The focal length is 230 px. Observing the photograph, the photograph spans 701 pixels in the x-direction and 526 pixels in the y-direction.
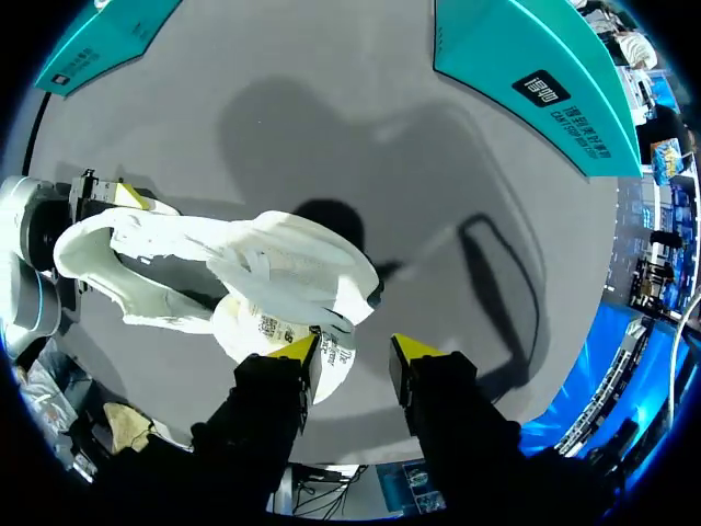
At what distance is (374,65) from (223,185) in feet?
0.646

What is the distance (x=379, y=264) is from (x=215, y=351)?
213 millimetres

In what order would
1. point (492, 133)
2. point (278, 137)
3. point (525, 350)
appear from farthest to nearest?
point (525, 350)
point (492, 133)
point (278, 137)

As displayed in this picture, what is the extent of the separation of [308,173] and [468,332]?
0.856 feet

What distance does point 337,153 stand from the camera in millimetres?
200

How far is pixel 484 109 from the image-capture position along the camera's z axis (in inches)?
8.21

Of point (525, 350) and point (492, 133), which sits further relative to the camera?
point (525, 350)

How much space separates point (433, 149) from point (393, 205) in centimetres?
7.4

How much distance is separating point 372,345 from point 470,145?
248 mm

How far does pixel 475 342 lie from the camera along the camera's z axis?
0.263m

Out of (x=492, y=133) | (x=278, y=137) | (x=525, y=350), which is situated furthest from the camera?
(x=525, y=350)

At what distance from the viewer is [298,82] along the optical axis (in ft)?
0.590

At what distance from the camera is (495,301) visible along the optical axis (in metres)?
0.256

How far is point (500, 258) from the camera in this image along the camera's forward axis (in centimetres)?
24.5

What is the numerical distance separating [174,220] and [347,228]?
0.567 feet

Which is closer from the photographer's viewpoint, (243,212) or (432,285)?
(243,212)

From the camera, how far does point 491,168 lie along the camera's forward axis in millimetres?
223

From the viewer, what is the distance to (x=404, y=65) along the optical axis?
0.188 metres

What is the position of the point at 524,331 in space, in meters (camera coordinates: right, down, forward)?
(0.265, 0.125, 0.278)

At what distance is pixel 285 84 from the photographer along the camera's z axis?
17.8 centimetres

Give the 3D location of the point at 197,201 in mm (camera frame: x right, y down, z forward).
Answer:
(-156, -51, 187)

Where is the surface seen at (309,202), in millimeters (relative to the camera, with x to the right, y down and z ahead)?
(-42, -45, 205)

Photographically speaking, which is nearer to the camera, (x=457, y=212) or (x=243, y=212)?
(x=243, y=212)
